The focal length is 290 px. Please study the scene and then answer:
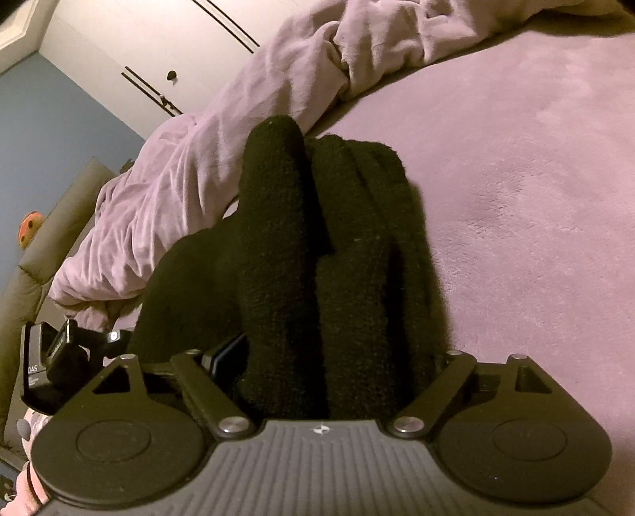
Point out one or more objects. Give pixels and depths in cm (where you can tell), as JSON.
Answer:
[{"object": "grey headboard", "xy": [47, 246]}, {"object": "rumpled mauve duvet", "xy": [246, 118], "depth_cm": 35.8}]

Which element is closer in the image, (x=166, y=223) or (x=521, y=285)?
(x=521, y=285)

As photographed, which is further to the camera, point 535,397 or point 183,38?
point 183,38

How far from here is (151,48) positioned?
1.402 metres

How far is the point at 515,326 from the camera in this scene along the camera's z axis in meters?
0.107

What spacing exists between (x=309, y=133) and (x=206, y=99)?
1.928m

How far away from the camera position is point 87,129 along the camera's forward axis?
5.195 ft

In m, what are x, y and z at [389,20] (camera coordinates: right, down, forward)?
(0.081, -0.292, 0.252)

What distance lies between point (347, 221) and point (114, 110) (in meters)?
2.737

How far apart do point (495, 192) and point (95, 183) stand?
6.458ft

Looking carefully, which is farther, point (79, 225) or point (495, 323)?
point (79, 225)

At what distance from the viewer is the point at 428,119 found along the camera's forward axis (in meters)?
0.224

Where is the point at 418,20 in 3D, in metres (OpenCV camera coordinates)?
(0.117, -0.295, 0.248)

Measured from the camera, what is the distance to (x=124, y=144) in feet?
6.160

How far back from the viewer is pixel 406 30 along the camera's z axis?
0.259m

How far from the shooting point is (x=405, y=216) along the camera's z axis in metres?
0.137

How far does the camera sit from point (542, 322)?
0.099m

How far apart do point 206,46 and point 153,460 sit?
2.198m
